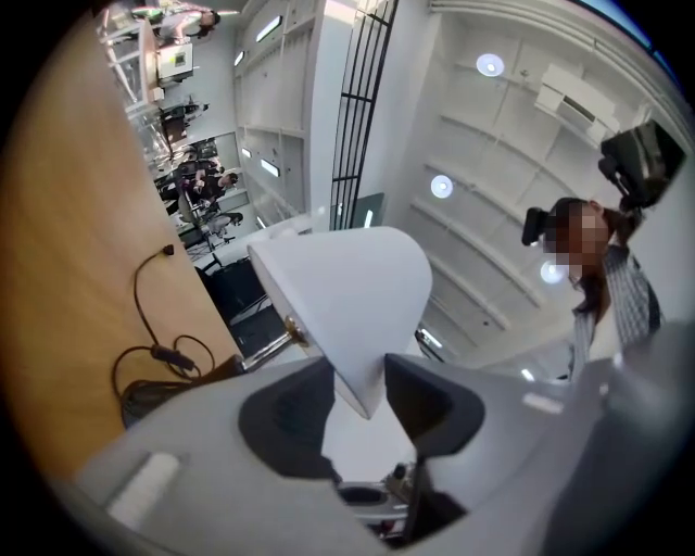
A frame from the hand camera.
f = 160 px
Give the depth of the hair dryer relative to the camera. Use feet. This photo doesn't show any hair dryer.
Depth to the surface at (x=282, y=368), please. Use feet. 0.3 feet
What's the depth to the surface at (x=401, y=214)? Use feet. 17.6 feet
